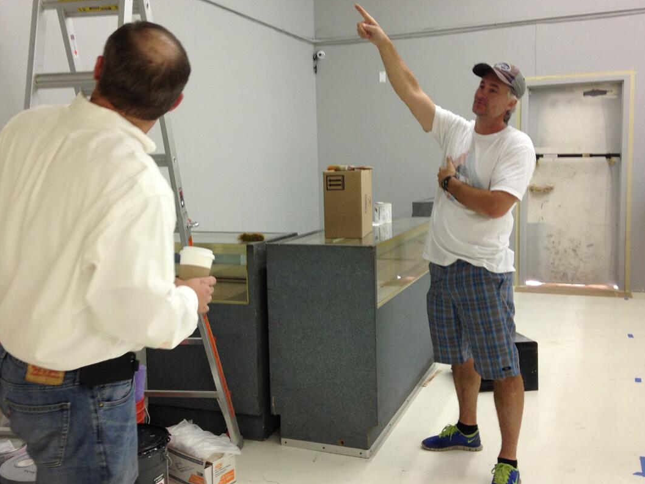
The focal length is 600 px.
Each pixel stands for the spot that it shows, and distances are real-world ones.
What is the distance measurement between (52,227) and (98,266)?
121mm

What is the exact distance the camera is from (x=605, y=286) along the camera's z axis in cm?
589

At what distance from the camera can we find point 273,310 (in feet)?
8.75

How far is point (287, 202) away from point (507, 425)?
13.9 feet

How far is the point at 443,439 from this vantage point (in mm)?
2673

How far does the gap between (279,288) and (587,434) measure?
5.20ft

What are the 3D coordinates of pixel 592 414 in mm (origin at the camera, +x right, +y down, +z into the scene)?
(1361, 865, 3016)

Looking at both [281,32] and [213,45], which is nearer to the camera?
[213,45]

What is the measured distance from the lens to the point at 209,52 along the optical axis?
479 centimetres

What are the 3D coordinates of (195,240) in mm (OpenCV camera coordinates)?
(-612, -8, 2902)

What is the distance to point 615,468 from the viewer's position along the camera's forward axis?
2465 millimetres

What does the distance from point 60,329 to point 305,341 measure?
1.58m

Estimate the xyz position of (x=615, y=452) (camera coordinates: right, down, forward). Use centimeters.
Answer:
(128, 91, 261)

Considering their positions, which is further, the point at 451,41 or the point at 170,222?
the point at 451,41

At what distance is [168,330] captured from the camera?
45.9 inches

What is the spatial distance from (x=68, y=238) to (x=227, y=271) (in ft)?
5.37

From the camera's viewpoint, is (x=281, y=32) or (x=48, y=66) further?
(x=281, y=32)

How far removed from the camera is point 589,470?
2.46 meters

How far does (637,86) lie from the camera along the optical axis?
549 centimetres

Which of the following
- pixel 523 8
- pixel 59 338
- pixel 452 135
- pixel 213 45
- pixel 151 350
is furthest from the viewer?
pixel 523 8

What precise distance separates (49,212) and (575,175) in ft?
18.6

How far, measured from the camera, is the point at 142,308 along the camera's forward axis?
112 cm

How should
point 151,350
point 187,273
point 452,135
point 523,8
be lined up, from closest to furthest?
point 187,273 → point 452,135 → point 151,350 → point 523,8
